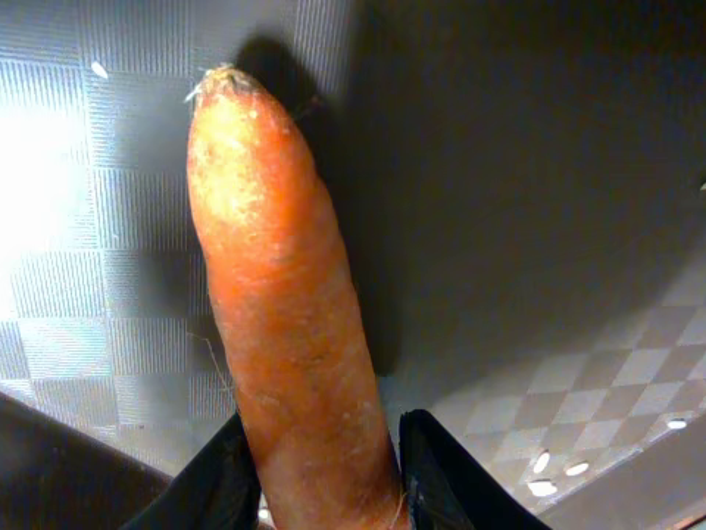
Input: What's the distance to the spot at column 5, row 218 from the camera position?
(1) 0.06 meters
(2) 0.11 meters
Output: (1)
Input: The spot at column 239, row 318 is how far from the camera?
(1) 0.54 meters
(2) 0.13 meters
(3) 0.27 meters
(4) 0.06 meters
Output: (4)
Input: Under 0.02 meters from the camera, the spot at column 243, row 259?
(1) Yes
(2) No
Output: (2)
